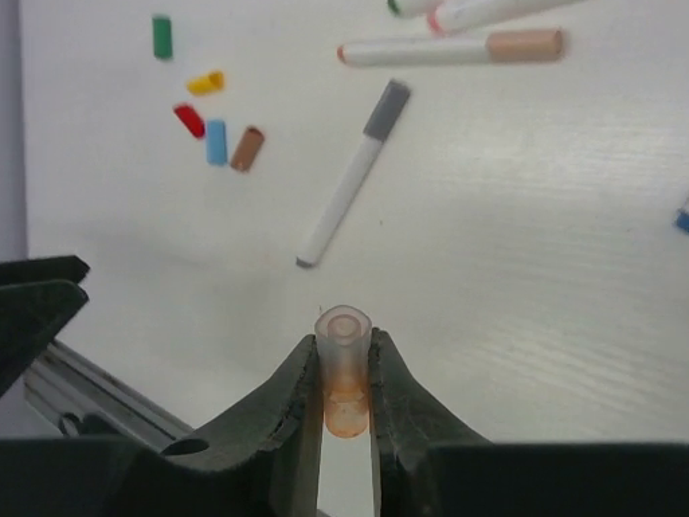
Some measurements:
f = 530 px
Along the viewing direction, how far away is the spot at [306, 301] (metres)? 0.346
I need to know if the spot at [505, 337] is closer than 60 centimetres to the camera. Yes.
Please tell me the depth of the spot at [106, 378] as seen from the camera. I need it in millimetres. 574
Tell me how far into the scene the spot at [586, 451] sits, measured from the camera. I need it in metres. 0.033
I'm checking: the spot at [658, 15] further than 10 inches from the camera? No.
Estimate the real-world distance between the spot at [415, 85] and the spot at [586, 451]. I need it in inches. 10.5
